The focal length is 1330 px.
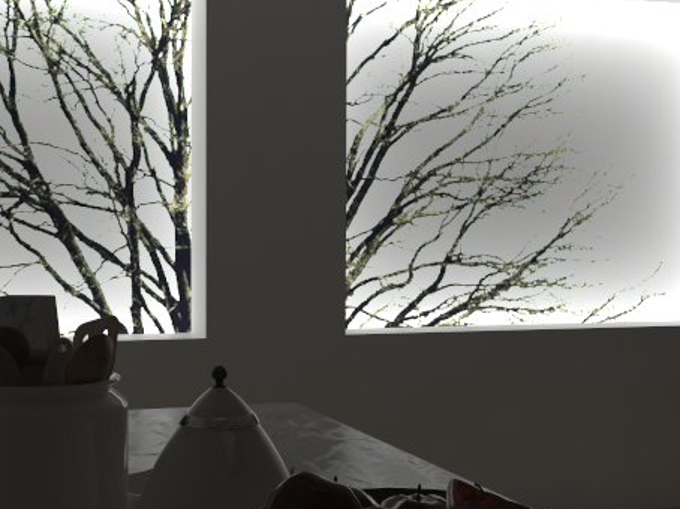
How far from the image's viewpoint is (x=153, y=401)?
4.38m

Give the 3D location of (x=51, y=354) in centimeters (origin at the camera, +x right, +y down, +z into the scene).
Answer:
(-27, 9, 126)

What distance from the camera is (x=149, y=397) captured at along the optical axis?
438 cm

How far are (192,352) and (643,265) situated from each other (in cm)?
203

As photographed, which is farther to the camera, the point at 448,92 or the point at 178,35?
the point at 448,92

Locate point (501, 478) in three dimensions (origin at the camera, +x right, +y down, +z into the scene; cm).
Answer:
(58, 81, 480)

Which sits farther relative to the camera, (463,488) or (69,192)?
(69,192)

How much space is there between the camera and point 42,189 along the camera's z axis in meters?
4.65

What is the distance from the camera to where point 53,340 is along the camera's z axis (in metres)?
1.27

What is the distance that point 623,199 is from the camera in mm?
5400

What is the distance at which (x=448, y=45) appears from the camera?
5.13 m

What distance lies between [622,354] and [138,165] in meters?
1.91

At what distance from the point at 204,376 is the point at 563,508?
1458mm

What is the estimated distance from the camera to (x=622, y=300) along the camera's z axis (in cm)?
541

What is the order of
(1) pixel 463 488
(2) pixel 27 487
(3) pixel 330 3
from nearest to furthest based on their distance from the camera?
(1) pixel 463 488 < (2) pixel 27 487 < (3) pixel 330 3

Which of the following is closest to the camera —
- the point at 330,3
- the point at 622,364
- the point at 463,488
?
the point at 463,488

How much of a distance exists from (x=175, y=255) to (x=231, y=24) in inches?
34.9

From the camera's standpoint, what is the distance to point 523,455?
4.83 meters

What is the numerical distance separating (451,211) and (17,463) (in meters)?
4.00

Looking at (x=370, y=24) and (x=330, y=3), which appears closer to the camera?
(x=330, y=3)

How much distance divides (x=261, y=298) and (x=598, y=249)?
5.21 feet

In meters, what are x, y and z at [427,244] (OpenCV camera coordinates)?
(0.34, -0.04, 5.13)

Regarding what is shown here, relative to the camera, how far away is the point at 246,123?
4456mm
